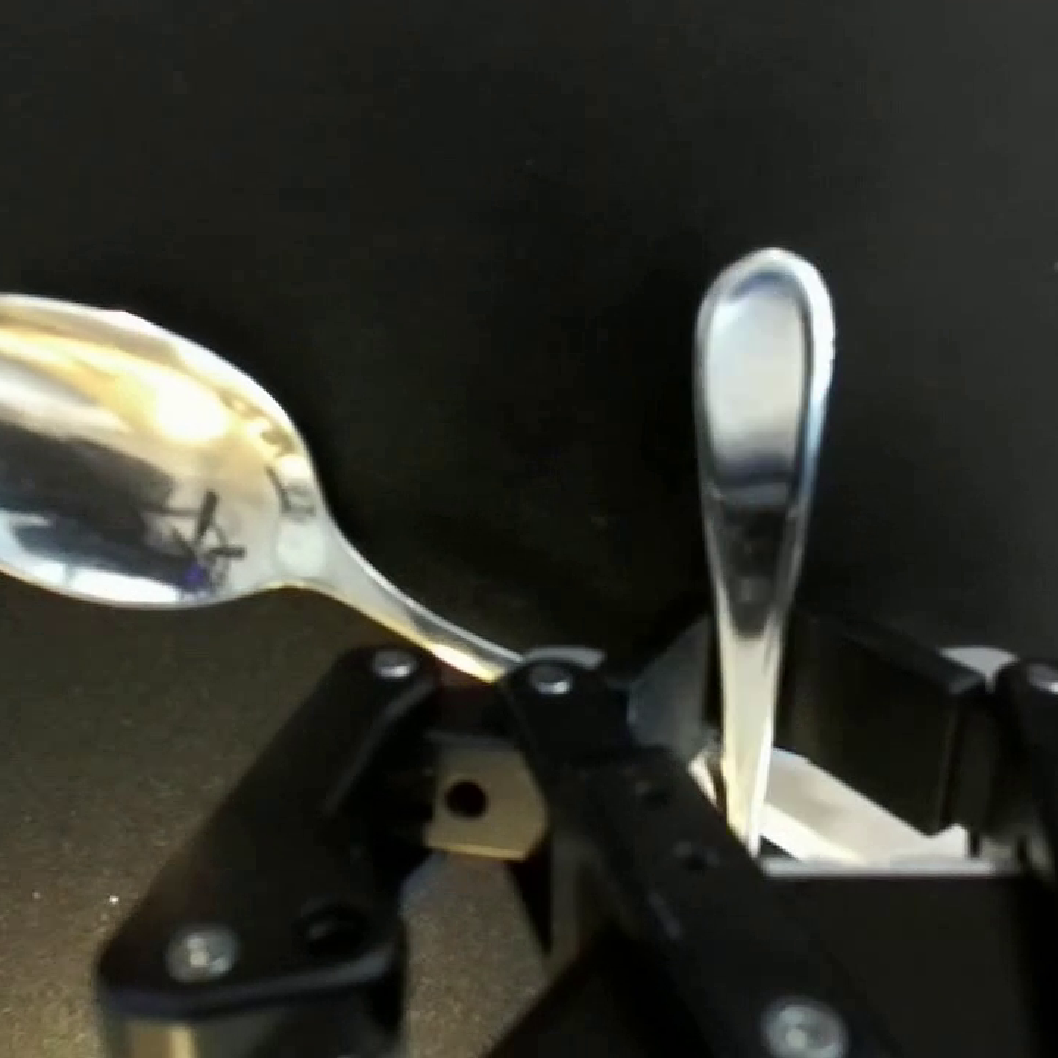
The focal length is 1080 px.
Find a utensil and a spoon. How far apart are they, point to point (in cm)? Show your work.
Utensil: at (763, 328), depth ≈ 14.5 cm
Spoon: at (50, 428), depth ≈ 13.3 cm
Gap across the image ≈ 9.1 cm
Depth gap = 14.5 - 13.3 = 1.2 cm
Straight-line distance = sqrt(gap across the image^2 + depth gap^2) = sqrt(9.1^2 + 1.2^2) = 9.2 cm
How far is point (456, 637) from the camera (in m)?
0.161
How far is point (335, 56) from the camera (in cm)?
13.8
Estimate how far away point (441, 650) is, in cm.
16.1
